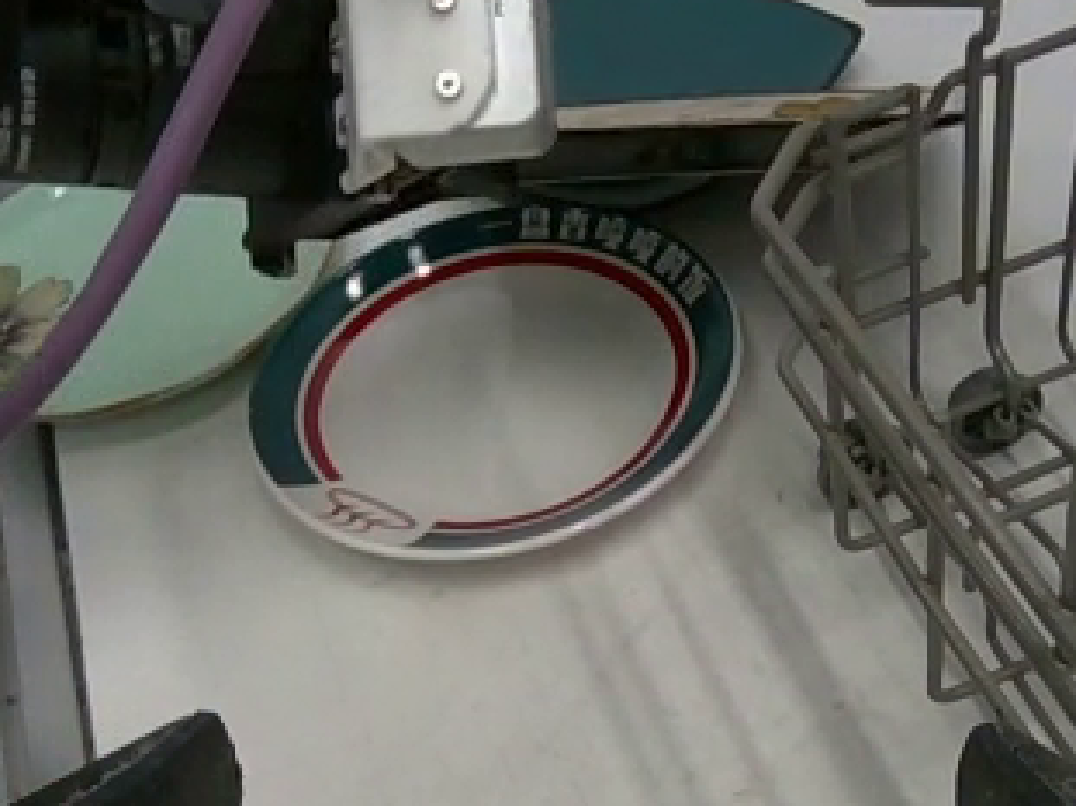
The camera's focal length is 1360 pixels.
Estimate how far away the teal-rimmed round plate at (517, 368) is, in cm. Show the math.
Real size ~ 19.6 cm
Edge pixels: (264, 469), (724, 297)
Size in pixels = sqrt((724 - 264)**2 + (469 - 297)**2) = 491 px
Distance from the camera = focal length * real size / size in pixels = 1360 * 19.6 / 491 = 54.3 cm
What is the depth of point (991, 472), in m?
0.488
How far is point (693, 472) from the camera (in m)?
0.523
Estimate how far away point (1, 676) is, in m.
0.512
